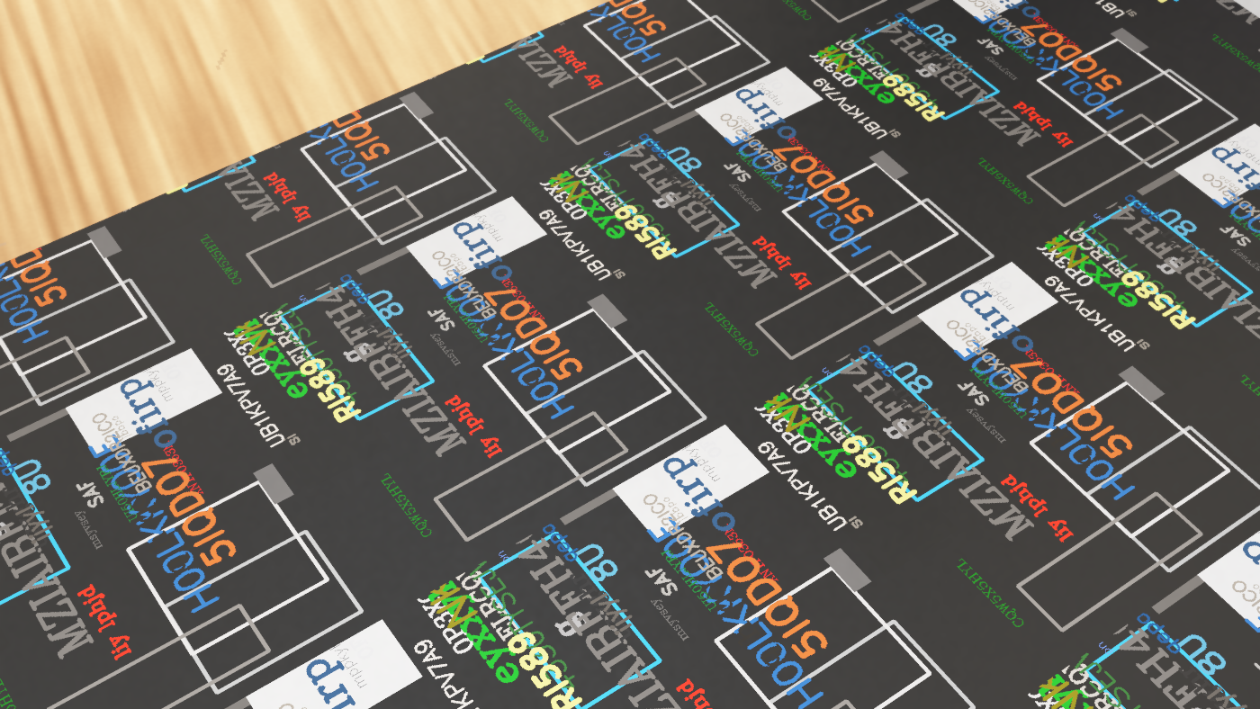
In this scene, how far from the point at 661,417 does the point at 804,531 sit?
2.7cm

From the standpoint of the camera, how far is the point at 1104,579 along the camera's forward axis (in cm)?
21.8

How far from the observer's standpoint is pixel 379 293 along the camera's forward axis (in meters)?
0.249

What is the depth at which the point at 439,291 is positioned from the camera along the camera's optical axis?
0.817ft

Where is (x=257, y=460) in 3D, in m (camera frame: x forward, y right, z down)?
(0.229, -0.051, 0.014)

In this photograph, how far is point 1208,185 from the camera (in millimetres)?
266

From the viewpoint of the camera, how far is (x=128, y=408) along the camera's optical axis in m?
0.234

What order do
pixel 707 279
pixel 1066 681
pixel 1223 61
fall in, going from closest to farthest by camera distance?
pixel 1066 681 → pixel 707 279 → pixel 1223 61

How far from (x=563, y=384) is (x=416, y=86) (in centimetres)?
6.9

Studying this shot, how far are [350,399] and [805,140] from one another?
0.284 feet

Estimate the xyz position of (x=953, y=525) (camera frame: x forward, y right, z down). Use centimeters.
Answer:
(22.3, 4.3, 2.3)

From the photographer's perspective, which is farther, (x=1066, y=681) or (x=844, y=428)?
(x=844, y=428)

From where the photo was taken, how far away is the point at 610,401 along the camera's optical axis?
236 millimetres

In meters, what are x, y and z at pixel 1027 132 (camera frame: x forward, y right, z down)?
(0.273, 0.065, -0.036)

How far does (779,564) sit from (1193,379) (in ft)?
0.227

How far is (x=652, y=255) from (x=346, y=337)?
4.8cm

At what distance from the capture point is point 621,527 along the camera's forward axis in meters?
0.222

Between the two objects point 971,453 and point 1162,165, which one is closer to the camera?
point 971,453

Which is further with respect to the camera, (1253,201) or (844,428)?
(1253,201)

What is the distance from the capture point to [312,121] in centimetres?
29.4

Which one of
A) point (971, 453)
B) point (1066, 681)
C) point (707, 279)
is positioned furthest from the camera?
point (707, 279)

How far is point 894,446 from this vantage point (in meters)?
0.232

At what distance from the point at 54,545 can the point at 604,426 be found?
75 millimetres
